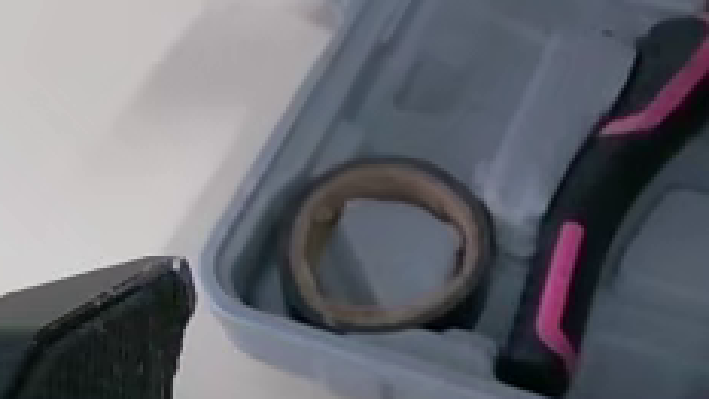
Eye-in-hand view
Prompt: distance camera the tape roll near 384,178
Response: 0.245 m

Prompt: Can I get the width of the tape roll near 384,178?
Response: 0.041 m

